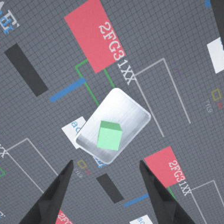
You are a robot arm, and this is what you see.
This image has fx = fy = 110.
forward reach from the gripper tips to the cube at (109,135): 8.5 centimetres
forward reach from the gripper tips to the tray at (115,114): 12.6 centimetres
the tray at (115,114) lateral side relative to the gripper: right
